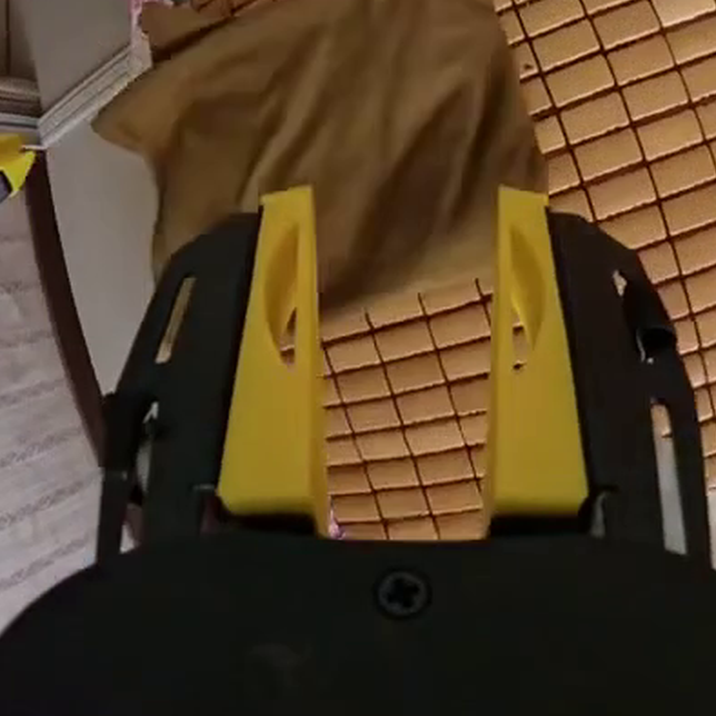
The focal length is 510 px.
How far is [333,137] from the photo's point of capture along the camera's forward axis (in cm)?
20.8

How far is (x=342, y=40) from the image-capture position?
0.197 metres

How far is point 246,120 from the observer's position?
0.225 m

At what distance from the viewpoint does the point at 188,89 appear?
0.766ft

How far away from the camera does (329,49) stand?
19.9 cm

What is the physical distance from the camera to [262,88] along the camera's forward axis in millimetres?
217

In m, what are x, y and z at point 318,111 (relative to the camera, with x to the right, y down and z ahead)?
(-0.019, -0.107, 0.208)

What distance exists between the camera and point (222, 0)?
21.9 centimetres

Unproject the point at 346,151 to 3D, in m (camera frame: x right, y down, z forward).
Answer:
(-0.006, -0.088, 0.207)

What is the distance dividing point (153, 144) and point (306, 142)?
102mm

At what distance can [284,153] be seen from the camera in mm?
219

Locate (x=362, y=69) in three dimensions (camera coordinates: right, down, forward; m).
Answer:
(0.000, -0.124, 0.197)

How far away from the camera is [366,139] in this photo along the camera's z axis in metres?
0.202
